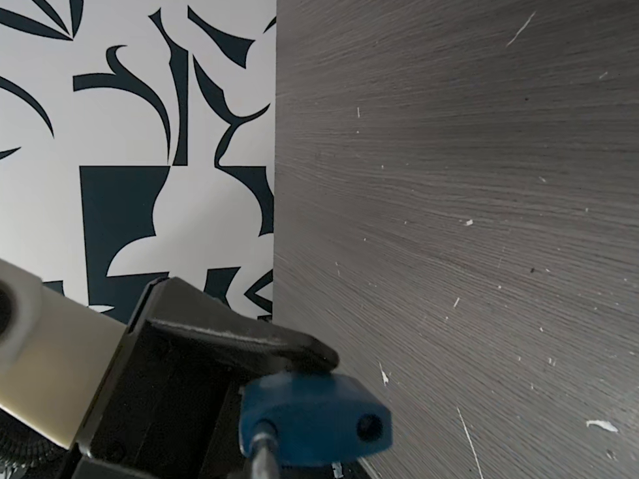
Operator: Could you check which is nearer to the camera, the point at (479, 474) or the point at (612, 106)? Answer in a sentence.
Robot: That would be the point at (612, 106).
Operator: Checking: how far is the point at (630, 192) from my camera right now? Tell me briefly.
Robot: About 23.5 cm from the camera.
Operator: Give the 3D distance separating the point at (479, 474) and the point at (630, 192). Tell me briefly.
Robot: Estimated: 20.8 cm.
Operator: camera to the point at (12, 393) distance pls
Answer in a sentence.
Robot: I'd say 13.9 cm.
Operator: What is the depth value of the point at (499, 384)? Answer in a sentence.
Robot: The point at (499, 384) sits about 31.1 cm away.
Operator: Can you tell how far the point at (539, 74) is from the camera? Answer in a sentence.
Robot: The camera is 27.4 cm from the point at (539, 74).
